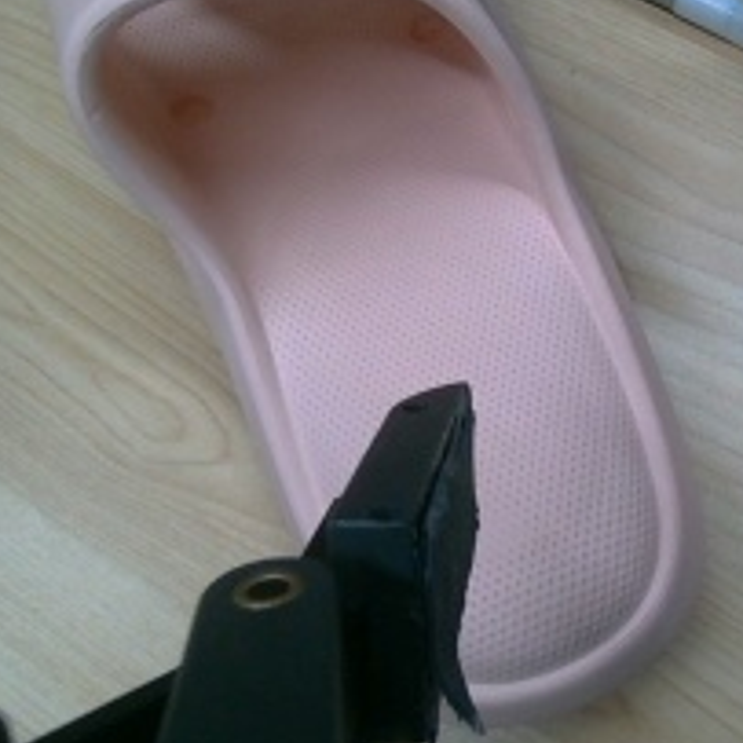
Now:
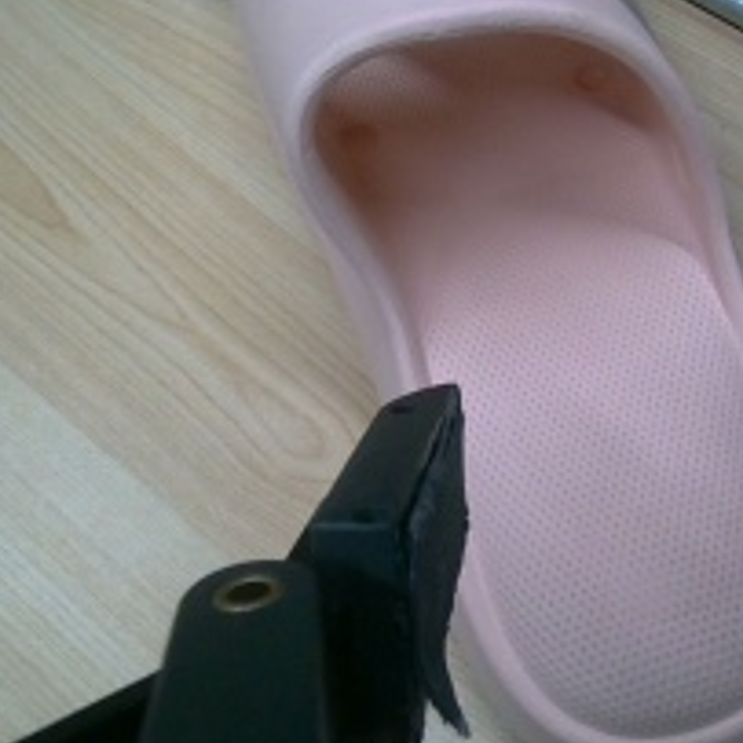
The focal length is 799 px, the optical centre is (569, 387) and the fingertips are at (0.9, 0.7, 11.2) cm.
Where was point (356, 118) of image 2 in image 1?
[173, 82]
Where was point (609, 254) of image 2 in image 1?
[446, 204]
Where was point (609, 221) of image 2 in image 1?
[446, 171]
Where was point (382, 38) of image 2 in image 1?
out of view
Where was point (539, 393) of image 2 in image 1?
[381, 348]
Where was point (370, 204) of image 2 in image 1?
[195, 172]
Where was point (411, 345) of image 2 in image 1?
[245, 311]
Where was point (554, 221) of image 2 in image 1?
[390, 175]
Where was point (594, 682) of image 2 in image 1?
[467, 635]
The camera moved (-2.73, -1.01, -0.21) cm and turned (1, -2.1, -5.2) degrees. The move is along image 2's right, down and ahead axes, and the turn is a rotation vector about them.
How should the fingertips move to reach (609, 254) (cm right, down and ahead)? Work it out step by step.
Match in image 1: (446, 204)
Lens distortion: small
With the camera's turn undone = (446, 204) rotated by (-1, 2.1, 5.2) degrees = (492, 210)
Shift in x = 492 - 609 = -117 px
Pixels from centre = 492 - 569 = -77 px
Depth = (focal length * move right - pixels from centre * move ahead) / shift = (799 * (-2.73) - (-77) * (-0.21)) / (-117) = (-2181.27 - 16.17) / (-117) = -2197.44 / (-117) = 18.8 cm
Right of the camera = (x - centre x) * depth / focal length = (609 - 569) * 18.8 / 799 = 0.9 cm
Down from the camera = (y - centre y) * depth / focal length = (254 - 387) * 18.8 / 799 = -3.1 cm
Offset = (right, down, depth) - fingertips = (0.9, -3.1, 18.8) - (0.9, 0.7, 11.2) = (0.0, -3.8, 7.6) cm
If I closed now, would that point be between the fingertips? no
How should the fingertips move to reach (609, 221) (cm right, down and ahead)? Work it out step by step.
Match in image 1: (446, 171)
Lens distortion: small
With the camera's turn undone = (446, 171) rotated by (-1, 2.1, 5.2) degrees = (496, 178)
Shift in x = 496 - 609 = -113 px
Pixels from centre = 496 - 569 = -73 px
Depth = (focal length * move right - pixels from centre * move ahead) / shift = (799 * (-2.73) - (-73) * (-0.21)) / (-113) = (-2181.27 - 15.33) / (-113) = -2196.6 / (-113) = 19.4 cm
Right of the camera = (x - centre x) * depth / focal length = (609 - 569) * 19.4 / 799 = 1.0 cm
Down from the camera = (y - centre y) * depth / focal length = (221 - 387) * 19.4 / 799 = -4.0 cm
Offset = (right, down, depth) - fingertips = (1.0, -4.0, 19.4) - (0.9, 0.7, 11.2) = (0.1, -4.7, 8.2) cm
If I closed now, would that point be between the fingertips? no
